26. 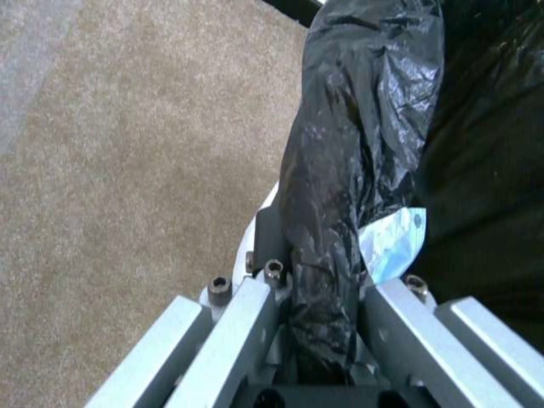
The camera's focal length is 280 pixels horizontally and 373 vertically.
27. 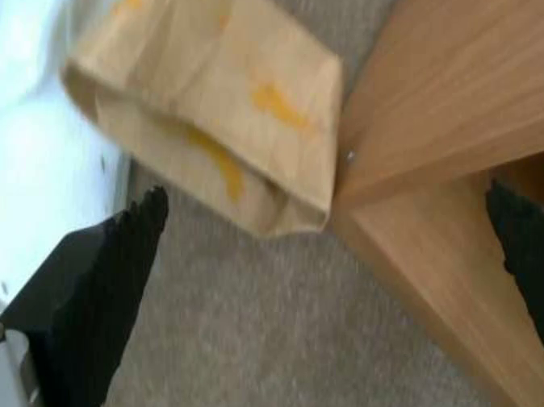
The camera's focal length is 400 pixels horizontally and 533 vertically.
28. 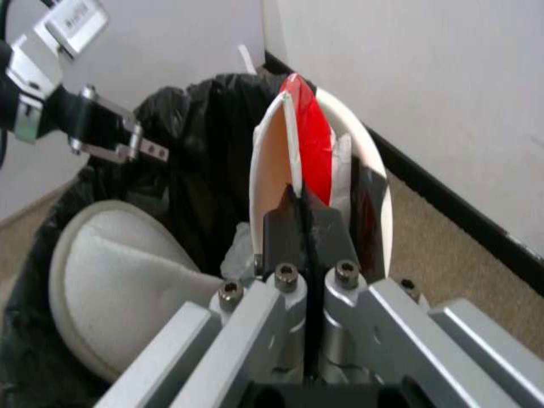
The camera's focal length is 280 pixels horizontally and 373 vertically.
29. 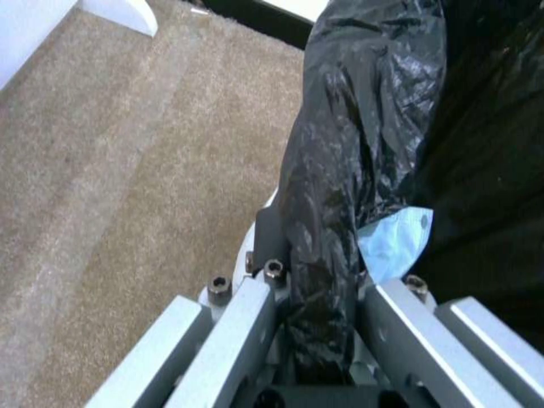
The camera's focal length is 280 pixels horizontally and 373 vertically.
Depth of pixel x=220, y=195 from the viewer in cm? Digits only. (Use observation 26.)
46

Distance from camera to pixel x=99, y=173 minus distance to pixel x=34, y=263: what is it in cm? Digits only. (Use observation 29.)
6

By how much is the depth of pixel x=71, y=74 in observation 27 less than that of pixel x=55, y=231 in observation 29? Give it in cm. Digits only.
12

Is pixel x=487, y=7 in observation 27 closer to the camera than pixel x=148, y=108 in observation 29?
yes

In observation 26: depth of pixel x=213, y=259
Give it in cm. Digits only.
43

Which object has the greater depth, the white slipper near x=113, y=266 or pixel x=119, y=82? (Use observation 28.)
pixel x=119, y=82

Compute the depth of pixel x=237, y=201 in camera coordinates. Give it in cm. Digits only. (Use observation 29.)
42

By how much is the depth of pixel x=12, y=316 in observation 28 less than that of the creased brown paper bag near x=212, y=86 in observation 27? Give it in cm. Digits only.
7

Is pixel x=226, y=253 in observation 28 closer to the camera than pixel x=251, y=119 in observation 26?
yes

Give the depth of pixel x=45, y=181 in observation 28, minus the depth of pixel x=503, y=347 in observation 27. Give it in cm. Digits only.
39

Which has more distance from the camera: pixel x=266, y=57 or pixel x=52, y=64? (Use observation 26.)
pixel x=266, y=57

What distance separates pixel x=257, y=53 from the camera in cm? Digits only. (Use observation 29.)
56

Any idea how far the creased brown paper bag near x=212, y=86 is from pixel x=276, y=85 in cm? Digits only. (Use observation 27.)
4

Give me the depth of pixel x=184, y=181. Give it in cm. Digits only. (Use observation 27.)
29

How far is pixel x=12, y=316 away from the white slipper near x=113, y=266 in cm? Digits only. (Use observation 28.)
6

